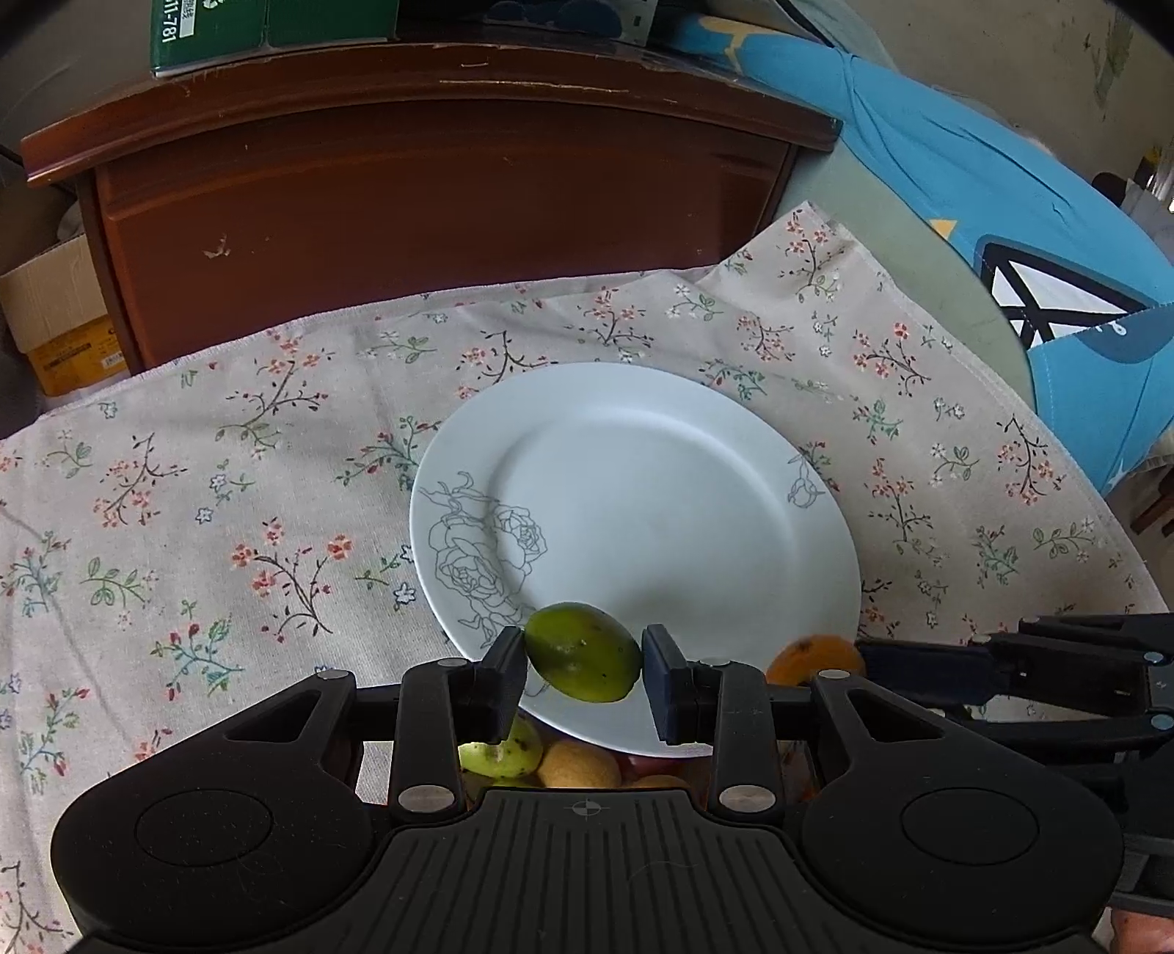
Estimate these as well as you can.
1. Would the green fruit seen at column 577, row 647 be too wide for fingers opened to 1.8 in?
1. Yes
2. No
2. No
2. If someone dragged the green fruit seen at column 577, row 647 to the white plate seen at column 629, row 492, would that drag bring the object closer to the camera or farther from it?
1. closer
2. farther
2. farther
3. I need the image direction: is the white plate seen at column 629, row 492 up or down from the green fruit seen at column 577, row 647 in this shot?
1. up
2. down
1. up
